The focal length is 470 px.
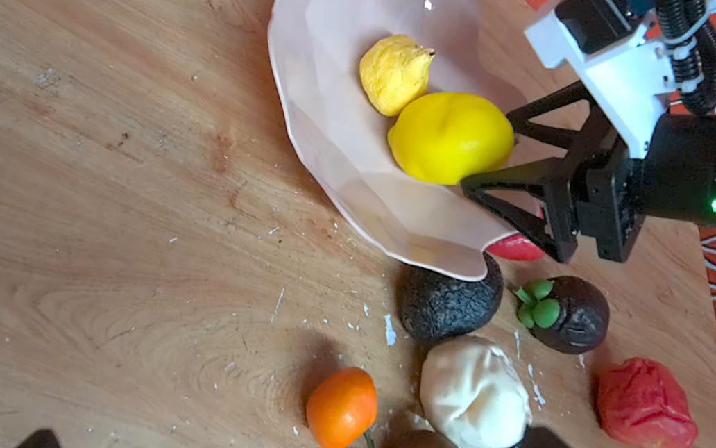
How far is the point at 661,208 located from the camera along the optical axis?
301 millimetres

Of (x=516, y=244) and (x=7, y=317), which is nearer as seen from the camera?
(x=7, y=317)

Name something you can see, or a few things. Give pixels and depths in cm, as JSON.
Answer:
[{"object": "red fruit", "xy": [646, 412], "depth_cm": 45.9}, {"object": "pale pink fruit bowl", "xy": [304, 2], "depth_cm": 31.1}]

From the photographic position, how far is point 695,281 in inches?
29.85

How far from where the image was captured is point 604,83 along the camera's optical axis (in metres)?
0.265

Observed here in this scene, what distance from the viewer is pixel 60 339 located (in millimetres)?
200

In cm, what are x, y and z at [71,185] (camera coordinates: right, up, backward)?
(-14.6, 1.8, -21.6)

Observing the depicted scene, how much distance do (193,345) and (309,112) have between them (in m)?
0.163

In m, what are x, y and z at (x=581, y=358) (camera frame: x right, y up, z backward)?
(0.211, -0.120, -0.504)

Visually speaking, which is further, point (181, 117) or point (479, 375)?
point (479, 375)

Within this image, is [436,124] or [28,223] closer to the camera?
[28,223]

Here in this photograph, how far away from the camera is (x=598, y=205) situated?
11.68 inches

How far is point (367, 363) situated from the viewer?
0.321 meters

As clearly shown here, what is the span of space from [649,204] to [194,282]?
0.267 m

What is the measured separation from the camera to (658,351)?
2.017ft

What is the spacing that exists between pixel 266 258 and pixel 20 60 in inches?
6.64

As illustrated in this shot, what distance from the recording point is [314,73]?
0.333m

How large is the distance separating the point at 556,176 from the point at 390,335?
0.144m
